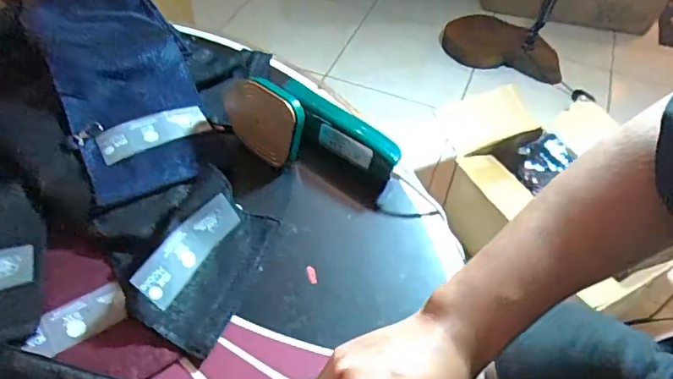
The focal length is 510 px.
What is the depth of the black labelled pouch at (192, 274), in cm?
45.3
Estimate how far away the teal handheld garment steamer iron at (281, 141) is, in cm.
52.6
